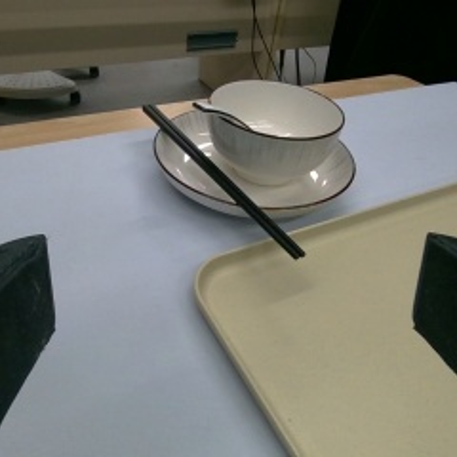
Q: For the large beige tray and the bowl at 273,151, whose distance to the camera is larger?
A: the bowl
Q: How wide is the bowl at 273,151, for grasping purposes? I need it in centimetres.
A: 10.2 centimetres
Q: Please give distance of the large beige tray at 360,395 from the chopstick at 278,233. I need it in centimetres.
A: 10.8 centimetres
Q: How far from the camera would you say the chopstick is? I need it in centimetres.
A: 27.7 centimetres
